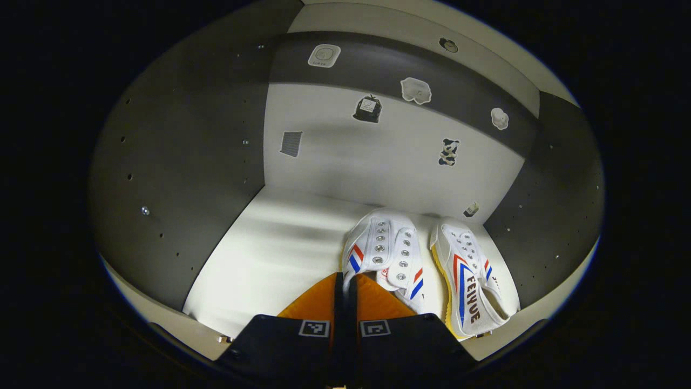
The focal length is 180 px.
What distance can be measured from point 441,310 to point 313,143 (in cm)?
30.8

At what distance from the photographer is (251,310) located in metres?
0.112

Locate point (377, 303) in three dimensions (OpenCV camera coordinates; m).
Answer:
(0.019, 0.073, 0.084)

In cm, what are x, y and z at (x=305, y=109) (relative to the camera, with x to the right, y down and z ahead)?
(-5.6, -14.1, 21.0)

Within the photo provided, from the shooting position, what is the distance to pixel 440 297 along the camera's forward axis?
15.1cm

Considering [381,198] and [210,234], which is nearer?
[210,234]

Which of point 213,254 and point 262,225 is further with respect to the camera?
point 262,225

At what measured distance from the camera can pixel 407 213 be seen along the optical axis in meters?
0.307

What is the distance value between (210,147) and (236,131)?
47 millimetres

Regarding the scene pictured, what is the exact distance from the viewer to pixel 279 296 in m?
0.134

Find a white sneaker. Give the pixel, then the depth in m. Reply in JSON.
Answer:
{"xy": [385, 253], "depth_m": 0.146}

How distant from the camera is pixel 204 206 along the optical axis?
0.457 feet

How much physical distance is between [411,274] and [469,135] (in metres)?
0.247

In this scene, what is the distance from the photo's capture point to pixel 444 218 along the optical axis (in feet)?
0.836

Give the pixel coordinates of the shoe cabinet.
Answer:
(178,162)

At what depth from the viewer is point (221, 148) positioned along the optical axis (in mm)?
149

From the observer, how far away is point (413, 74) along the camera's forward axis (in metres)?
0.161

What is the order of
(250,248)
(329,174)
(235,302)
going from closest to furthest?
(235,302), (250,248), (329,174)

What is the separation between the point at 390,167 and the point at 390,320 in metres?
0.239
